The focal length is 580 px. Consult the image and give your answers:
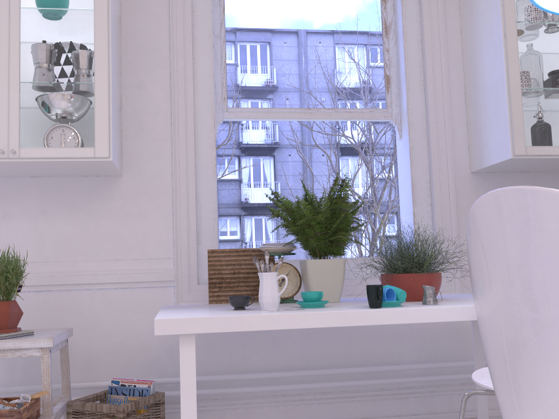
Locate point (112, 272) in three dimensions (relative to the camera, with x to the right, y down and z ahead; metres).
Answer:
(-0.79, 0.30, 2.72)

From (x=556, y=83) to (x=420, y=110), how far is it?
0.66 meters

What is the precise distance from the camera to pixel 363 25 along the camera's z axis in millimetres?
3242

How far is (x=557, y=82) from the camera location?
278 cm

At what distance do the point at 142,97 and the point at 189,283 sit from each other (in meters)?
0.94

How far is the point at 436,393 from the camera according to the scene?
115 inches

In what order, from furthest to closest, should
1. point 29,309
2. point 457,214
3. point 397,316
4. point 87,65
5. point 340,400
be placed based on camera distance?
point 457,214, point 340,400, point 29,309, point 87,65, point 397,316

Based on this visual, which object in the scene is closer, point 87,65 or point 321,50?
point 87,65

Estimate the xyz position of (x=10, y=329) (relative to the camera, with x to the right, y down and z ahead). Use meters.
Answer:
(-1.03, 0.46, 2.19)

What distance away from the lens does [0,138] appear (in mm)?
2337

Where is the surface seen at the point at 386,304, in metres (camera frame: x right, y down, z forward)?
(0.36, 0.32, 1.97)

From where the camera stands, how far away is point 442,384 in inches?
116

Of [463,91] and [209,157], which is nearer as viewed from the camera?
[209,157]

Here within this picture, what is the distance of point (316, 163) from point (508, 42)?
147 inches

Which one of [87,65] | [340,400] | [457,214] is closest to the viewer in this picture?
[87,65]

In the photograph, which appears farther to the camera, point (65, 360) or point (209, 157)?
point (209, 157)

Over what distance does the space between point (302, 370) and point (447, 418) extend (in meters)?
0.76

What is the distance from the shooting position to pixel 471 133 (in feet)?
10.1

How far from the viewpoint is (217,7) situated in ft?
10.2

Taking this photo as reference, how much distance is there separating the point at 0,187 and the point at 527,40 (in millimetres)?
2577

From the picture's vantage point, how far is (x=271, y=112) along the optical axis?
121 inches

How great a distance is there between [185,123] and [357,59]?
1.04 m

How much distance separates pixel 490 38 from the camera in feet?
9.46
